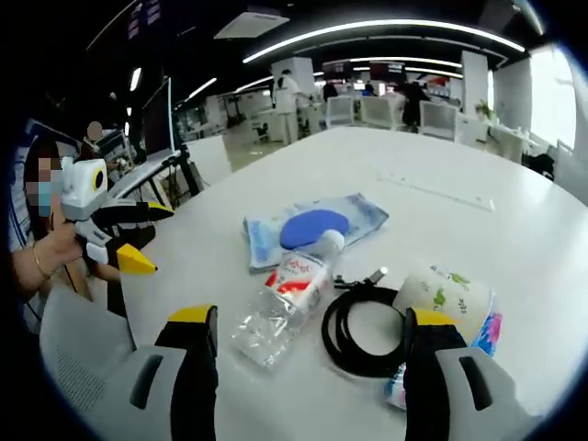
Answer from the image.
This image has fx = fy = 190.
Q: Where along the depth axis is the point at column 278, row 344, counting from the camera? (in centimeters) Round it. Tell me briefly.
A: From the lens, the point at column 278, row 344 is about 16 centimeters away.
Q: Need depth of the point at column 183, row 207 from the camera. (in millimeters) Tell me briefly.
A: The camera sees the point at column 183, row 207 at a depth of 484 millimeters.
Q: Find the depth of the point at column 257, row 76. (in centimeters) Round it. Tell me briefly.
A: From the viewpoint of this photo, the point at column 257, row 76 is 446 centimeters away.
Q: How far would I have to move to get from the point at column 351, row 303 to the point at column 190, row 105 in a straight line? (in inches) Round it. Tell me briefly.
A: Straight-line distance, the point at column 351, row 303 to the point at column 190, row 105: 244 inches.
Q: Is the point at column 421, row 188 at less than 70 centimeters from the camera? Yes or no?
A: yes
